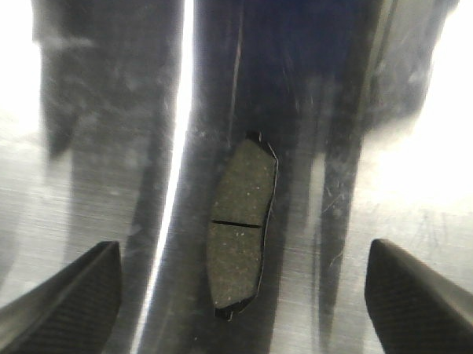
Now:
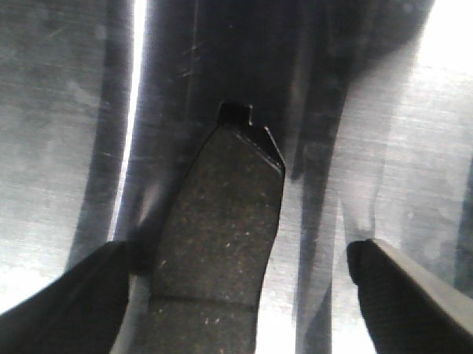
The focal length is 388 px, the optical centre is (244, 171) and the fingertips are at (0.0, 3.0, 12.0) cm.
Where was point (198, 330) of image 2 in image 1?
[232, 239]
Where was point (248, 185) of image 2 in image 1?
[258, 164]
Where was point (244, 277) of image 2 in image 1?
[256, 210]
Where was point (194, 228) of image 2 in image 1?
[232, 185]
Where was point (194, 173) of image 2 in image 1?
[232, 159]
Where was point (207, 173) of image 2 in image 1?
[239, 158]
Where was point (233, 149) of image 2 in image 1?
[251, 147]
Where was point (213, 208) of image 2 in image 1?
[241, 175]
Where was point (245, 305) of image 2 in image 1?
[257, 226]
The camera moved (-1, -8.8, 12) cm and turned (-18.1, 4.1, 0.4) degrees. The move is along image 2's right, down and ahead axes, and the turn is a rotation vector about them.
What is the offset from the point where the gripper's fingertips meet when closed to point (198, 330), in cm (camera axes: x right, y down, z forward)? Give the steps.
Match in image 1: (232, 239)
Lens distortion: small
Without the rotation = (232, 239) rotated by (18.1, -4.1, -0.4) degrees = (204, 116)
Disparity in y = 116 - 330 = -214 px
Pixels from centre = 116 - 171 = -55 px
Depth = (focal length * move down - pixels from centre * move ahead) / disparity = (388 * (-8.8) - (-55) * 12) / (-214) = (-3414.4 - (-660)) / (-214) = -2754.4 / (-214) = 12.9 cm
Right of the camera = (x - centre x) * depth / focal length = (198 - 244) * 12.9 / 388 = -1.5 cm
Down from the camera = (y - centre y) * depth / focal length = (330 - 171) * 12.9 / 388 = 5.3 cm
From the fingertips = (right, down, depth) - fingertips = (-1.5, 5.3, 12.9) - (0.0, 3.0, 12.0) = (-1.5, 2.3, 0.9) cm
Between the fingers? no
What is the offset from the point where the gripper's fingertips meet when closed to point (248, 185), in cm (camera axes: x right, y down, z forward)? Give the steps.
Match in image 1: (258, 164)
Lens distortion: small
Without the rotation = (258, 164) rotated by (18.1, -4.1, -0.4) degrees = (229, 36)
Disparity in y = 36 - 185 = -149 px
Pixels from centre = 36 - 171 = -135 px
Depth = (focal length * move down - pixels from centre * move ahead) / disparity = (388 * (-8.8) - (-135) * 12) / (-149) = (-3414.4 - (-1620)) / (-149) = -1794.4 / (-149) = 12.0 cm
Right of the camera = (x - centre x) * depth / focal length = (248 - 244) * 12.0 / 388 = 0.1 cm
Down from the camera = (y - centre y) * depth / focal length = (185 - 171) * 12.0 / 388 = 0.4 cm
From the fingertips = (right, down, depth) - fingertips = (0.1, 0.4, 12.0) - (0.0, 3.0, 12.0) = (0.1, -2.6, 0.0) cm
Between the fingers? no
